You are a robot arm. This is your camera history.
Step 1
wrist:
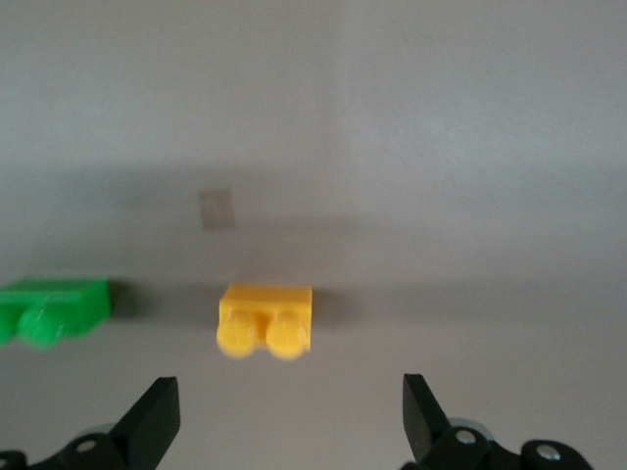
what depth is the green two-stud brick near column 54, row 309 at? I'd estimate 241 millimeters.
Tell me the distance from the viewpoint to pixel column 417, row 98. I'd say 265 millimeters.
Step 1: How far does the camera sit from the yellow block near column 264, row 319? 261 millimeters.
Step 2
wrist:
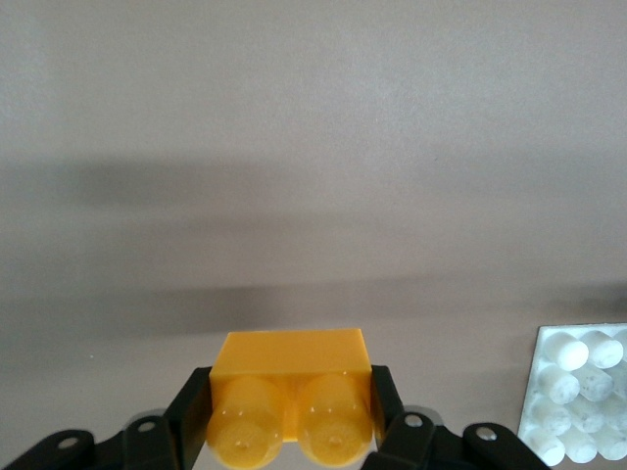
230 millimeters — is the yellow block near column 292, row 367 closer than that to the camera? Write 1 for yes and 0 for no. 1
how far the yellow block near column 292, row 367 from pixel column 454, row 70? About 220 millimeters, straight-line.
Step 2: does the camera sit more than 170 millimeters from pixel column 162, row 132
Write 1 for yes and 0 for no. 1
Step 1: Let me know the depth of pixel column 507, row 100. I'd estimate 267 millimeters.
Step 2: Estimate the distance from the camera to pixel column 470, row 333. I'd say 310 millimeters.
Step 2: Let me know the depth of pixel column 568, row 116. About 273 millimeters.
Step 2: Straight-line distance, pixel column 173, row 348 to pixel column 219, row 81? Around 189 millimeters.
